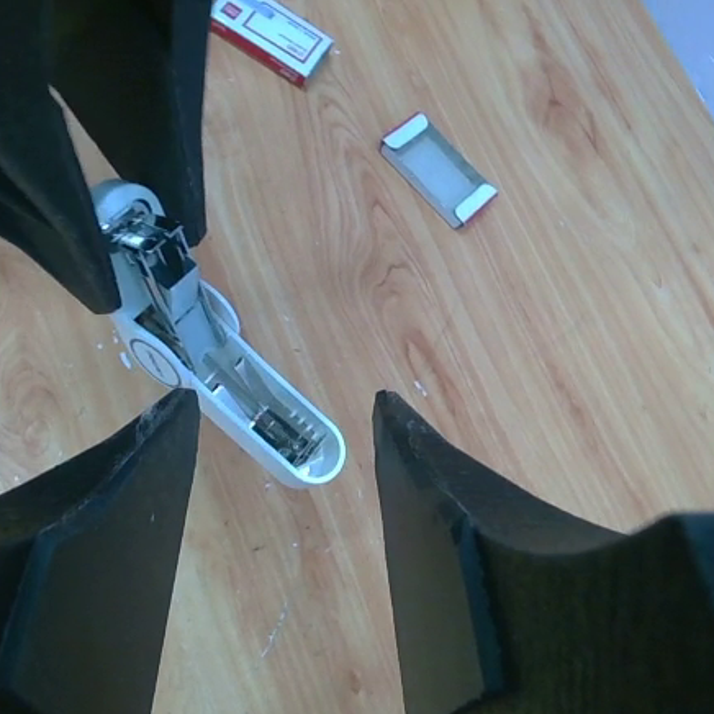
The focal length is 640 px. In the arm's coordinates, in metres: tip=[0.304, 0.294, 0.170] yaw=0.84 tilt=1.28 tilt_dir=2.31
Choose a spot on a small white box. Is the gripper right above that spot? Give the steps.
Small white box: at (248, 17)
Spot straight below the gripper: (182, 494)
Gap right in the picture ≈ 0.013 m
Gap up in the picture ≈ 0.275 m
Picture right, in the arm's axes = (cos(yaw), sin(yaw)) = (cos(0.84), sin(0.84)) = (0.667, 0.745)
Picture up, in the arm's axes = (-sin(yaw), cos(yaw)) = (-0.745, 0.667)
Move = gap right · picture right + gap up · picture up = 0.013 · (0.667, 0.745) + 0.275 · (-0.745, 0.667) = (-0.196, 0.193) m
New position = tip + move = (0.304, 0.294) + (-0.196, 0.193) = (0.108, 0.487) m
Length of the move = √((-0.196)² + 0.193²) = 0.275 m
Lined up (within 0.02 m)? 0.275 ≥ 0.02, so no
